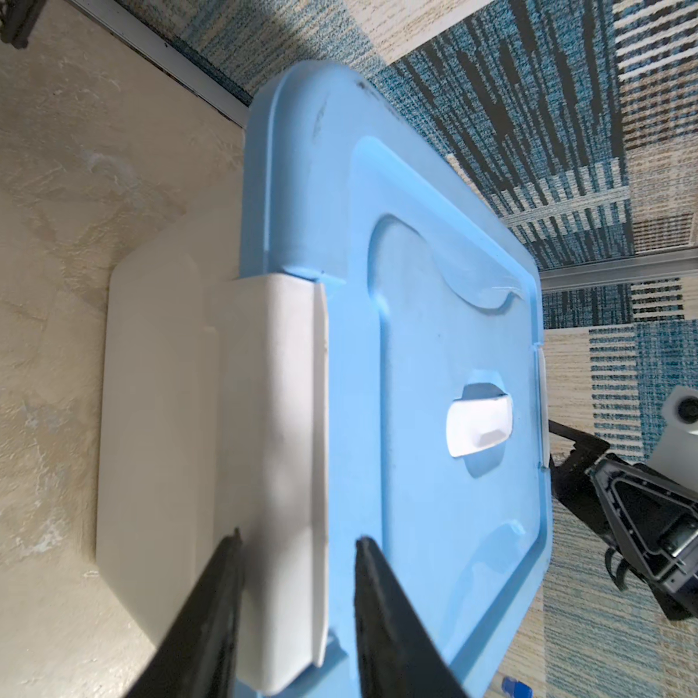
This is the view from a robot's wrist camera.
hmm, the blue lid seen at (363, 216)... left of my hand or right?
right
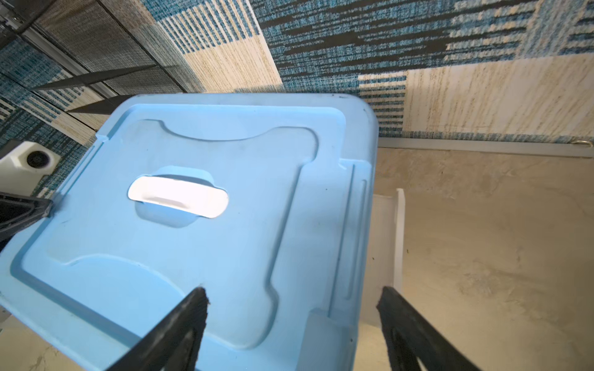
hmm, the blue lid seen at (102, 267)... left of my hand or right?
left
